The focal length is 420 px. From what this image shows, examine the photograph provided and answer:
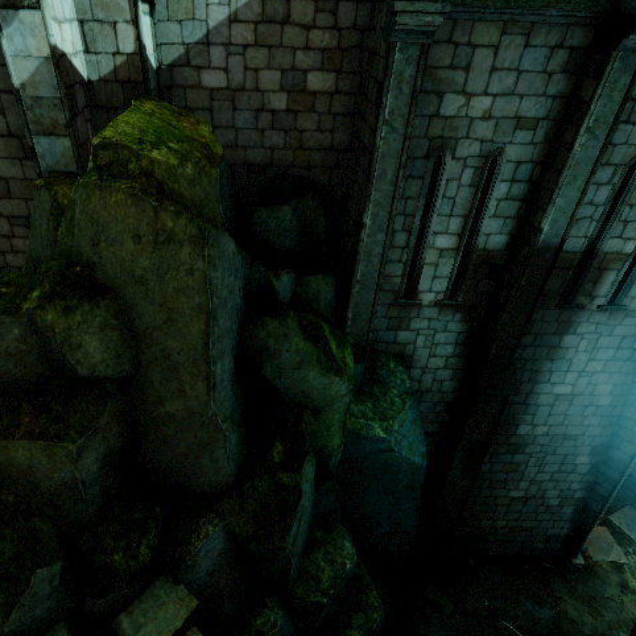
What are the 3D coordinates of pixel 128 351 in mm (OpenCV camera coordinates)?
(-2282, 401, 4858)

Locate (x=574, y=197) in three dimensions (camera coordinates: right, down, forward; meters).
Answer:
(4.22, -2.02, 7.47)

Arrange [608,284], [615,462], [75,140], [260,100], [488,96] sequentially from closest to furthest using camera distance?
[75,140] < [488,96] < [260,100] < [608,284] < [615,462]

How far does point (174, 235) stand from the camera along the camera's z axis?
15.4 ft

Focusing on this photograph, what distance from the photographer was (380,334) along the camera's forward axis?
9.53 meters

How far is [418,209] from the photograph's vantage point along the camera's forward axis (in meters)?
7.90

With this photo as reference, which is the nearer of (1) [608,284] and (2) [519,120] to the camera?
(2) [519,120]

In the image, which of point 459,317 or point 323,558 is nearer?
point 323,558

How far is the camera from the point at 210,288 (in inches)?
191

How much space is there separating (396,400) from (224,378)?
4.86 m

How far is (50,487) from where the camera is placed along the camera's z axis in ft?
14.7

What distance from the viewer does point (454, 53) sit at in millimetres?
6526

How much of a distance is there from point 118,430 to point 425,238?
20.6 ft

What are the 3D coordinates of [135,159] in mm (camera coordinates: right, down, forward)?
(-2292, -1985, 5034)

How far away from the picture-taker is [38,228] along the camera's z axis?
553 cm

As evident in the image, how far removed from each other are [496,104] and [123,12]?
5932mm

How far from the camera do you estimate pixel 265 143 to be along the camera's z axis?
7910 millimetres

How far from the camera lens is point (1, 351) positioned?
4.33 m

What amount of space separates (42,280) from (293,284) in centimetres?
383

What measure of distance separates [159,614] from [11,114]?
23.9 feet

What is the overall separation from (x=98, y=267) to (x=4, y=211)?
12.3 feet

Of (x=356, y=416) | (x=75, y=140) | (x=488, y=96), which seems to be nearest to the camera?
(x=75, y=140)
